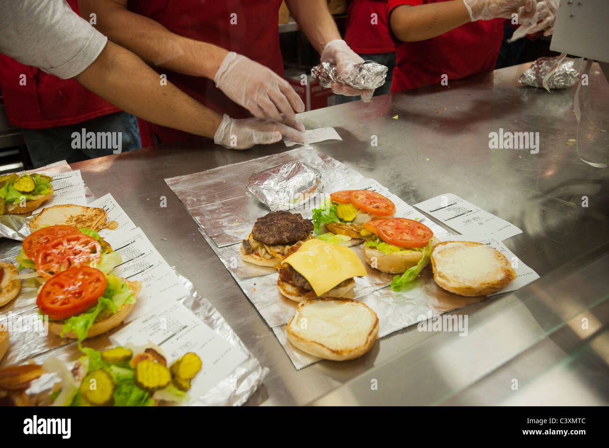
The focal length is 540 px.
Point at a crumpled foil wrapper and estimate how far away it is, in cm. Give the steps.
Location: (285, 185)
Edge pixels: (249, 190), (322, 180)
Apparent size = sqrt((322 - 249)**2 + (190 - 180)**2) = 74 px
Real size ~ 10.9 cm
Depth = focal length * real size / apparent size = 540 * 10.9 / 74 = 79.5 cm
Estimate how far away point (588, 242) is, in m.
0.672
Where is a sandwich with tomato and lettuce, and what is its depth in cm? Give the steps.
Location: (85, 302)
Edge pixels: (38, 308), (138, 293)
Apparent size = sqrt((138 - 38)**2 + (308 - 293)**2) = 101 px
Real size ~ 10.3 cm
Depth = focal length * real size / apparent size = 540 * 10.3 / 101 = 55.1 cm
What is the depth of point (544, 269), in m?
0.630
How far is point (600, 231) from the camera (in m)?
0.692
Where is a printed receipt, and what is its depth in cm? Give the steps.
Location: (182, 342)
Edge pixels: (136, 320), (235, 367)
Apparent size = sqrt((235 - 136)**2 + (367 - 320)**2) = 110 px
Real size ~ 10.9 cm
Depth = focal length * real size / apparent size = 540 * 10.9 / 110 = 53.5 cm
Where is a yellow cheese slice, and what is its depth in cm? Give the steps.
Location: (325, 265)
Edge pixels: (284, 259), (365, 270)
Apparent size = sqrt((365 - 284)**2 + (270 - 259)**2) = 82 px
Real size ~ 9.0 cm
Depth = focal length * real size / apparent size = 540 * 9.0 / 82 = 59.3 cm
